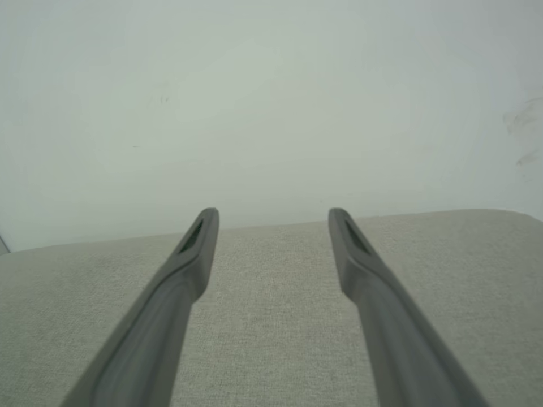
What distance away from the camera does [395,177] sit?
24.26 inches

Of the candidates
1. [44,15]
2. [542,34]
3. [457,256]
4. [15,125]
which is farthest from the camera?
[15,125]

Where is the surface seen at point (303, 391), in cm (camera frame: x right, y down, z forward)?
(2.6, 15.4, 22.5)

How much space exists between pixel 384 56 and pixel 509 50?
0.23 metres

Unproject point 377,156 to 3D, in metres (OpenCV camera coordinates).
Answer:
(0.230, -0.103, 0.603)

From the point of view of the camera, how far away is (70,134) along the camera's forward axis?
2.160 ft

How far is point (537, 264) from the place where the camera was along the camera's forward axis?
32.0 centimetres

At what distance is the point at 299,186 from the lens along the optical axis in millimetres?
648

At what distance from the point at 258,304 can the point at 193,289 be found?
25.1 centimetres

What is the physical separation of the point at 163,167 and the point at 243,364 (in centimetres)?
53.2

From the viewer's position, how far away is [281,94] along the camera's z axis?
0.57m

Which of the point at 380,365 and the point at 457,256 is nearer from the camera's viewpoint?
the point at 380,365

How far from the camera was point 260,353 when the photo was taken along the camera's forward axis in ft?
0.85

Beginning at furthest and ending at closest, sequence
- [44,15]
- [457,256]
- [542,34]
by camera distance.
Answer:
[44,15], [542,34], [457,256]

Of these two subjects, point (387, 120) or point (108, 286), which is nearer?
point (108, 286)

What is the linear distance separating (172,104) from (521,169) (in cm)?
77.1

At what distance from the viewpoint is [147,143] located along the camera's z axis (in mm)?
647

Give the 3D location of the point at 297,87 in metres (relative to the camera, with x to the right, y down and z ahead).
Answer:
(0.053, -0.238, 0.566)

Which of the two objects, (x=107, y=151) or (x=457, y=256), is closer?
(x=457, y=256)

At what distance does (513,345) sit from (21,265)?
2.467 ft

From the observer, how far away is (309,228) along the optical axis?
48.5 centimetres

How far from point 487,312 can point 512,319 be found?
21 millimetres

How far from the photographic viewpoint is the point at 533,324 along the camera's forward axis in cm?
25.0
